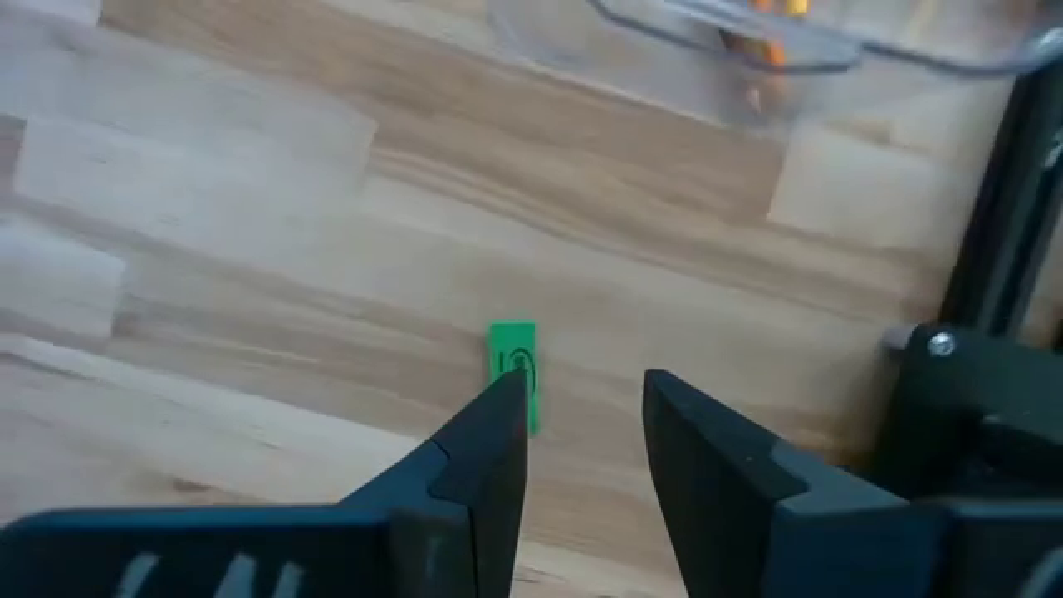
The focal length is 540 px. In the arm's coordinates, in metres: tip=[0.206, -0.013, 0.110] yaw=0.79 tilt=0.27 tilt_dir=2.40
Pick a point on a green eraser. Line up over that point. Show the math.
Green eraser: at (510, 334)
Spot straight below the gripper: (570, 318)
Offset right in the picture ≈ -0.025 m
Offset up in the picture ≈ -0.006 m
Picture right, in the arm's axes = (cos(yaw), sin(yaw)) = (cos(0.79), sin(0.79)) = (0.704, 0.710)
Picture up, in the arm's axes = (-sin(yaw), cos(yaw)) = (-0.710, 0.704)
Move = offset right × picture right + offset up × picture up = -0.025 × (0.704, 0.710) + (-0.006) × (-0.710, 0.704) = (-0.013, -0.022) m
New position = tip + move = (0.206, -0.013) + (-0.013, -0.022) = (0.193, -0.035) m
Distance to move = √((-0.013)² + (-0.022)²) = 0.026 m
Lined up already (within 0.02 m)? 0.026 ≥ 0.02, so no
